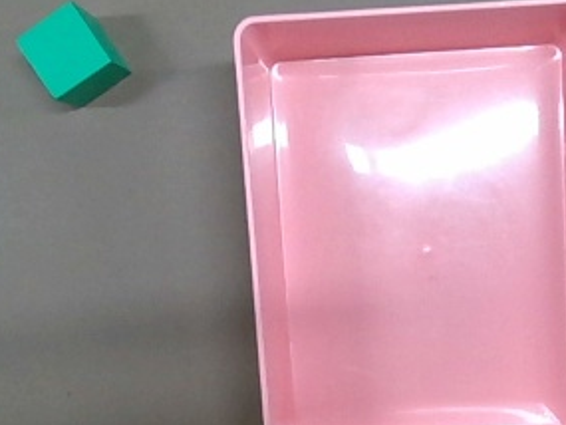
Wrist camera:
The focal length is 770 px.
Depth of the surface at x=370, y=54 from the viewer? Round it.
58 cm
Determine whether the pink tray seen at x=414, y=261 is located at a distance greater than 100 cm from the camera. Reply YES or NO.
NO
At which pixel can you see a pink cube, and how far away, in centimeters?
Not in frame
